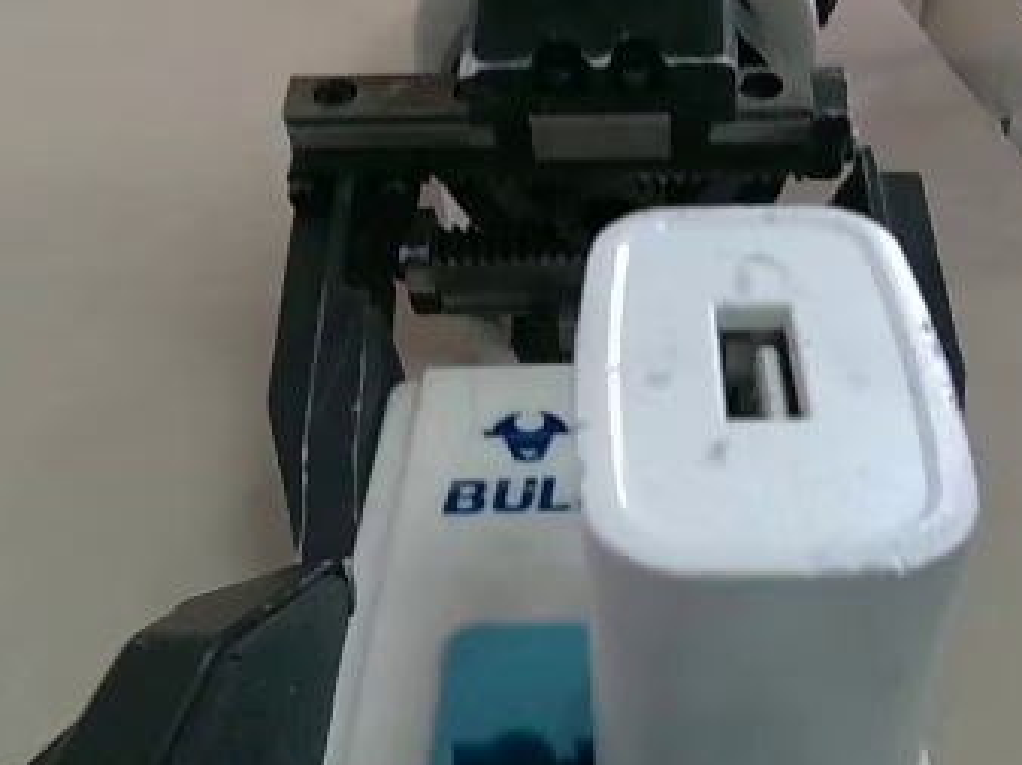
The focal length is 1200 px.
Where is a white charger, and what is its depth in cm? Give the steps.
Pixel: (781, 491)
Endpoints: (594, 597), (956, 577)
Apparent span = sqrt((956 - 594)^2 + (597 - 577)^2) = 363 px
Real span ≈ 2.3 cm
Distance = focal length * real span / apparent span = 1200 * 2.3 / 363 = 7.6 cm
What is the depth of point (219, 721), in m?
0.075
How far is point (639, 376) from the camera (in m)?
0.085
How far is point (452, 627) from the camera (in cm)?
13.1
